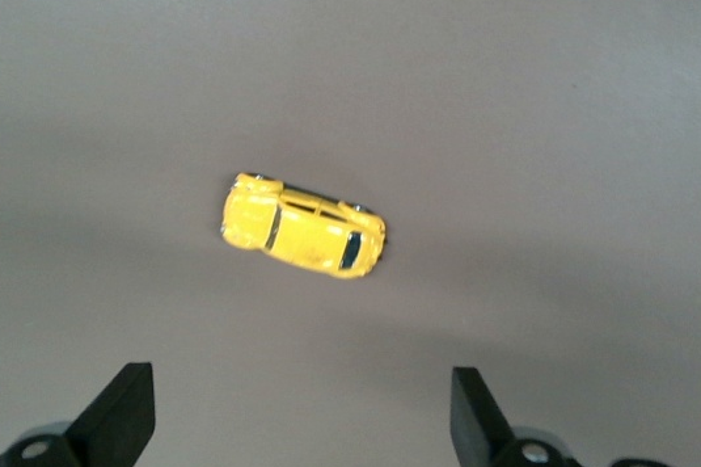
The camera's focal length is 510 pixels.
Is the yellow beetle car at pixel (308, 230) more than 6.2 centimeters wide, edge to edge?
Nope
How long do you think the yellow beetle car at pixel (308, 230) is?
Roughly 10.6 centimeters
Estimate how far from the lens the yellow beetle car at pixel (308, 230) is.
Roughly 31.8 centimeters
